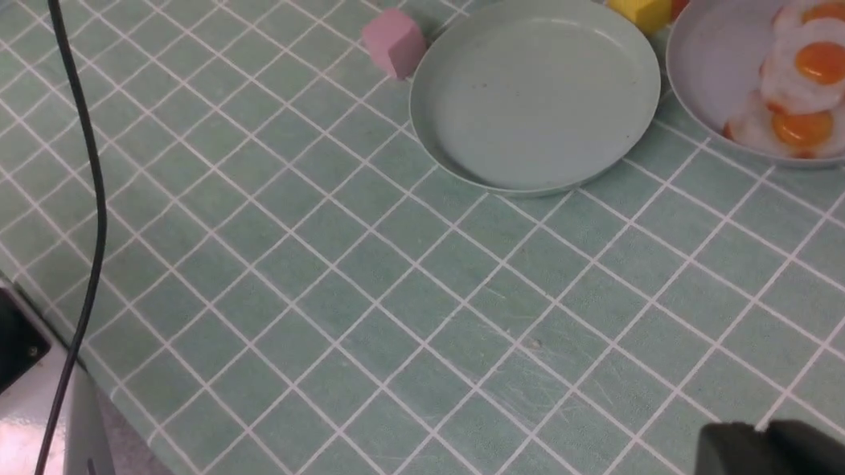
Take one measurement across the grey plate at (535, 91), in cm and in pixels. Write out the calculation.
Real size ≈ 18.7 cm
Opposite edges: (410, 98), (658, 98)
Size in pixels = 658 − 410 = 248 px
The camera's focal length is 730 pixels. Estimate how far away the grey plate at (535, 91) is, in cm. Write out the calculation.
Distance = focal length × real size / size in pixels = 730 × 18.7 / 248 = 55.0 cm
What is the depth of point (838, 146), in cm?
49.8
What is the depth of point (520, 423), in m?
0.457
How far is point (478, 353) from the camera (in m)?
0.484
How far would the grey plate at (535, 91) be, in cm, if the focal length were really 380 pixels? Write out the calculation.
Distance = focal length × real size / size in pixels = 380 × 18.7 / 248 = 28.7 cm
